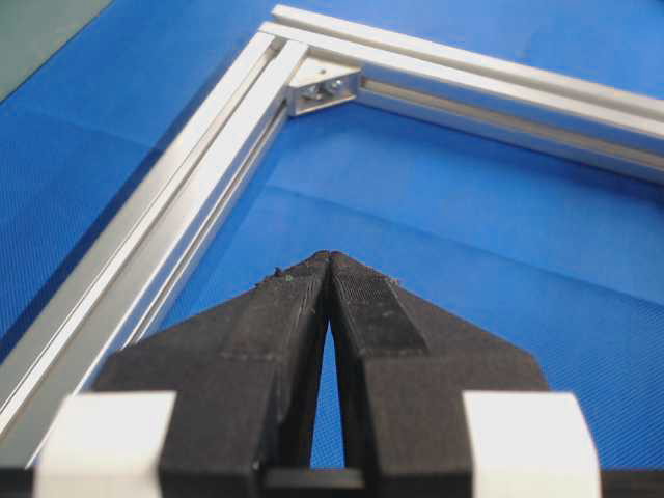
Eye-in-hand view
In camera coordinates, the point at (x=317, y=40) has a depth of 351 millimetres.
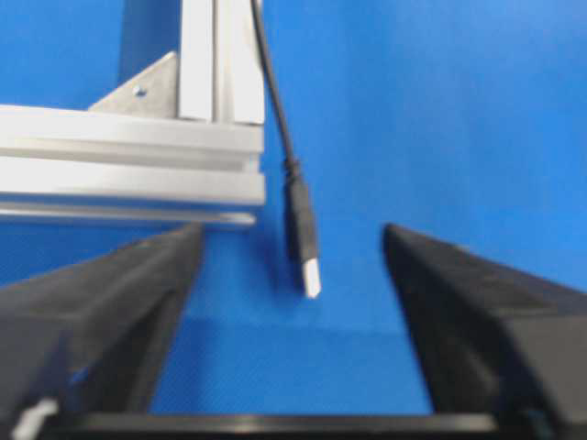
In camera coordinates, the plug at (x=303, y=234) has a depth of 197 millimetres.
